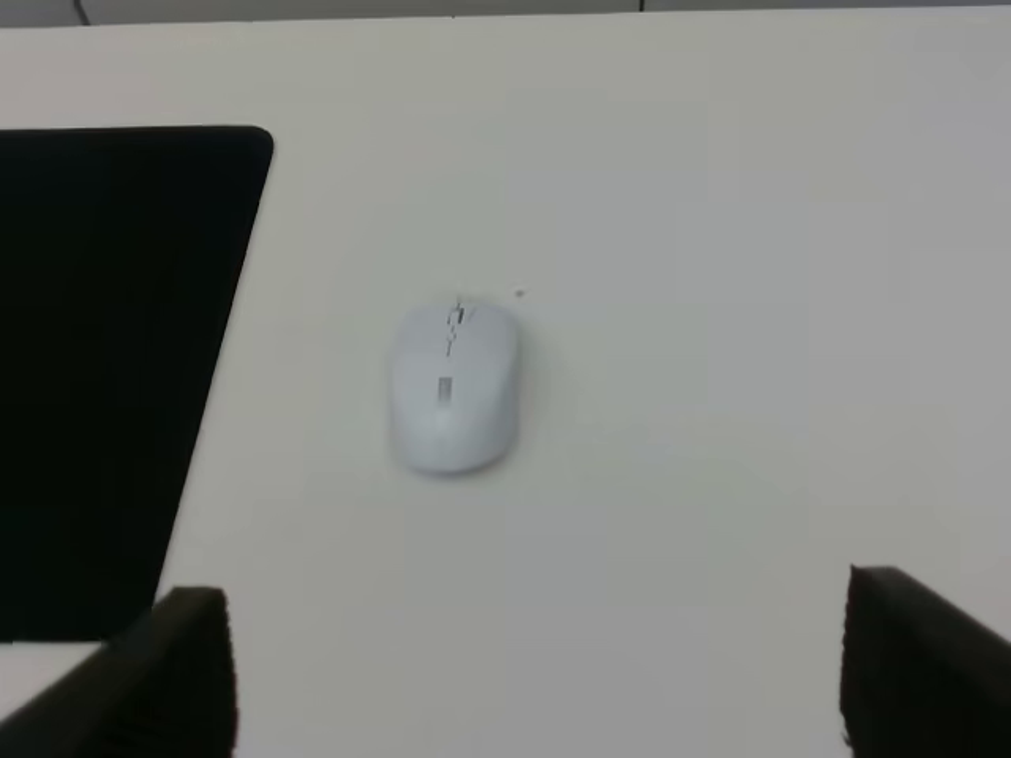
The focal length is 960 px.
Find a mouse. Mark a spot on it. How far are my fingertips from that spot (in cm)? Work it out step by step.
Where the fingertips would meet: at (529, 620), depth ≈ 12.0 cm
Mouse: at (454, 359), depth ≈ 43.0 cm
Ahead = object depth - fingertip depth = 43.0 - 12.0 = 31.0 cm
Right of the fingertips ≈ -2.7 cm
Down from the fingertips ≈ -4.0 cm
Distance = sqrt(ahead^2 + right^2 + down^2) = sqrt(31.0^2 + (-2.7)^2 + (-4.0)^2) = 31.4 cm
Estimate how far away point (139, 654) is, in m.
0.098
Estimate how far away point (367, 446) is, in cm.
44.2
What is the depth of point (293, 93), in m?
0.582
